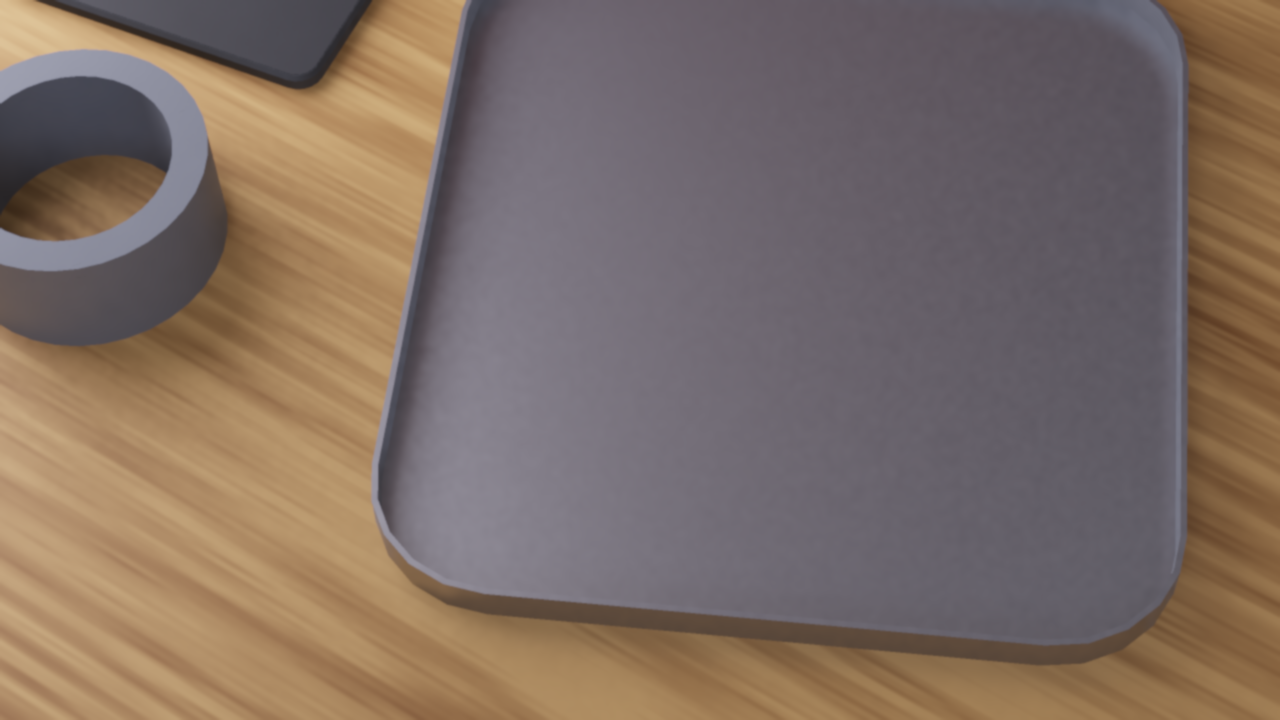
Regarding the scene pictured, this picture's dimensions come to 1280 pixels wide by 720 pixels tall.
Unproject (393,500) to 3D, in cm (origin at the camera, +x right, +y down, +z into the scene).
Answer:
(-8.7, 5.0, 93.8)

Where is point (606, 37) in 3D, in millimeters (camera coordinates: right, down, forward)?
(-13, -128, 1053)

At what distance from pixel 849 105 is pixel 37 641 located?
368mm

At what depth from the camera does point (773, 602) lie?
0.913 meters

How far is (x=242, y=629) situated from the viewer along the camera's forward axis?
915 mm

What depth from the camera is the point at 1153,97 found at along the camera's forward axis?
103.0cm

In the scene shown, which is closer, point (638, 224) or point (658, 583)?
point (658, 583)

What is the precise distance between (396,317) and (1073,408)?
0.820 feet

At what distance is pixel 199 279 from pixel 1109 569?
0.349 m

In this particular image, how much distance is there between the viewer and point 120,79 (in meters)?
0.988

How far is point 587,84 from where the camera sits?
1.040 m

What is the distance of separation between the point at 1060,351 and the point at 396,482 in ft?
0.804

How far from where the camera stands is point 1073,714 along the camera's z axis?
2.921 ft

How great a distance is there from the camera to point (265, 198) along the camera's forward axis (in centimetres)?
101.6

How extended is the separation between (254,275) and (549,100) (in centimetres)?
13.5

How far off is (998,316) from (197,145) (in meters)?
0.300

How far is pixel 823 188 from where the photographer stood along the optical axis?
1010mm

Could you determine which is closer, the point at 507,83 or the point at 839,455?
the point at 839,455

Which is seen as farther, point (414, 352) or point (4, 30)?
point (4, 30)

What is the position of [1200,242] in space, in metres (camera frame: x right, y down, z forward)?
(0.210, -0.044, 0.996)

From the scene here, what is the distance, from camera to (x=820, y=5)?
1060mm
